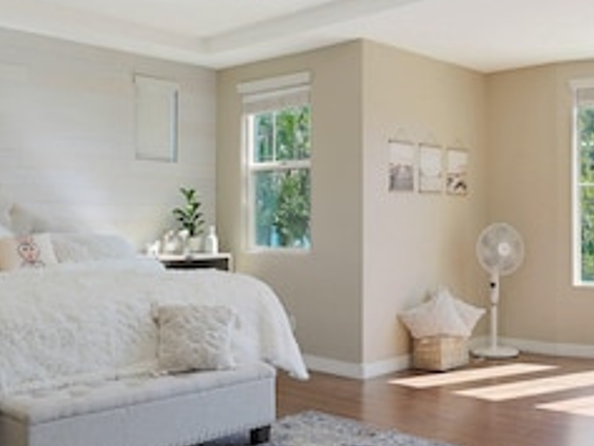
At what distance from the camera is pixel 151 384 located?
10.9 ft

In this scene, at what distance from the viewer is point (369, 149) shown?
5.35 meters

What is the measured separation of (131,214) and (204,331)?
2685mm

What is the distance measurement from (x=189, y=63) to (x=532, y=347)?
380cm

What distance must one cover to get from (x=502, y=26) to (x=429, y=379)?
8.29ft

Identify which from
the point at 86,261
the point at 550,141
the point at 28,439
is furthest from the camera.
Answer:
the point at 550,141

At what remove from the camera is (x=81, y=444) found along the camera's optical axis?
308cm

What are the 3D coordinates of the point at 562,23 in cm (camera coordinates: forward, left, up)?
(480, -181, 135)

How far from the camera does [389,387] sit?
499 cm

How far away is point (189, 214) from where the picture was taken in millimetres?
6395

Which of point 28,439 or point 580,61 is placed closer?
point 28,439

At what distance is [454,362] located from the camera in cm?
558

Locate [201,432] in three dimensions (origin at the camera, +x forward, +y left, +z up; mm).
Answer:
(3449, 410, -949)

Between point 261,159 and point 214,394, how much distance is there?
10.3 ft

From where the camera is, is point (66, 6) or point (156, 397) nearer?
point (156, 397)

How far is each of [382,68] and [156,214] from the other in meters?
2.22

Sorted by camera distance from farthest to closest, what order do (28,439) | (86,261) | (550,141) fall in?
1. (550,141)
2. (86,261)
3. (28,439)

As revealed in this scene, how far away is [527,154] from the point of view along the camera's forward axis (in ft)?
20.3

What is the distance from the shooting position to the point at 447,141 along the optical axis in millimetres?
6044

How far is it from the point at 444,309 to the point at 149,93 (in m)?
2.96

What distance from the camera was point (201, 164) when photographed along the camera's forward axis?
655cm

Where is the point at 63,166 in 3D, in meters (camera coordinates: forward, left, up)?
(5.78, 1.69, 0.42)

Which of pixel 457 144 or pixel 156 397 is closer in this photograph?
pixel 156 397
